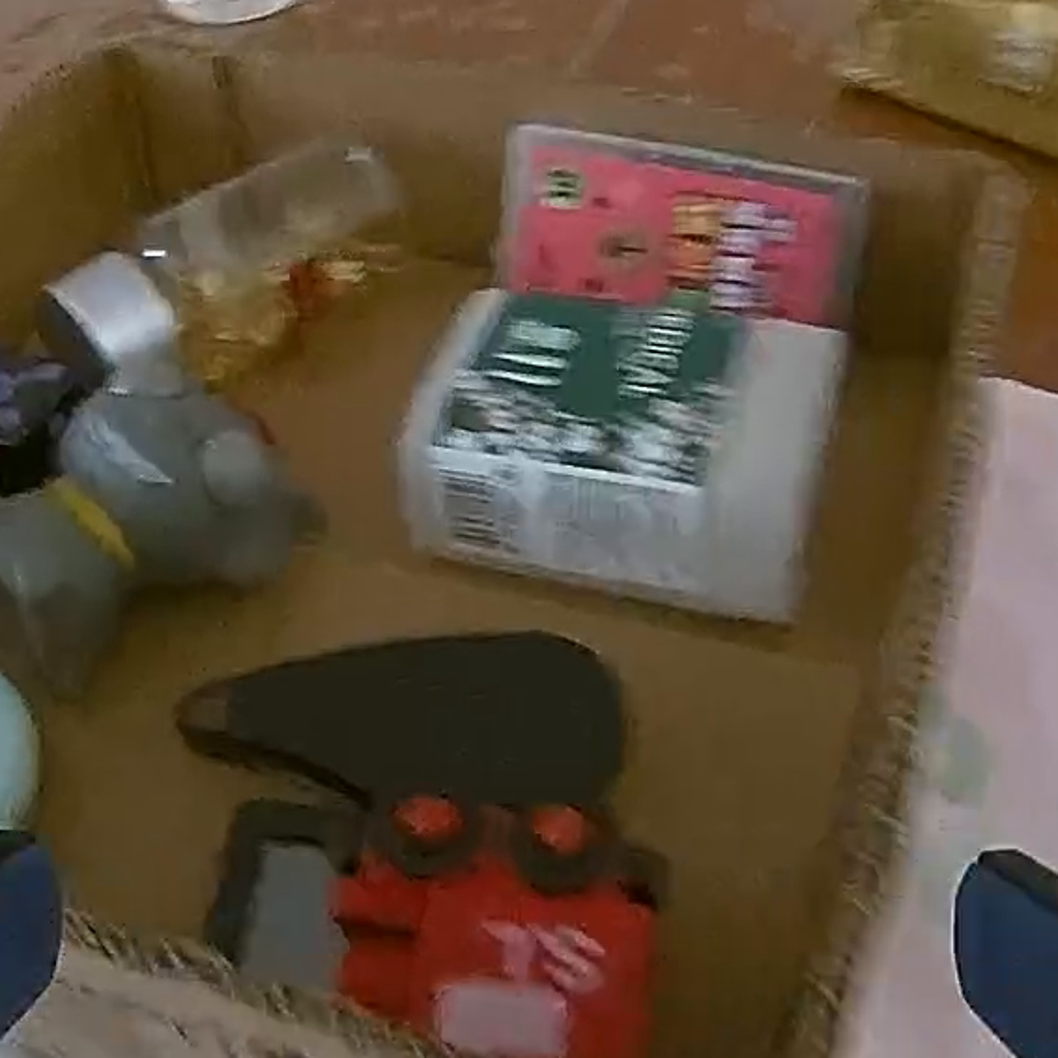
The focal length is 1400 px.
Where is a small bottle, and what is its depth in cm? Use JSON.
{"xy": [221, 273], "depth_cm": 32.3}
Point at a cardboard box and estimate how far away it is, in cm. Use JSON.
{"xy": [771, 737], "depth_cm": 26.7}
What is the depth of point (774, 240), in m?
0.328
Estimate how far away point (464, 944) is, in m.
0.205
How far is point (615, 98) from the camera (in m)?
0.335
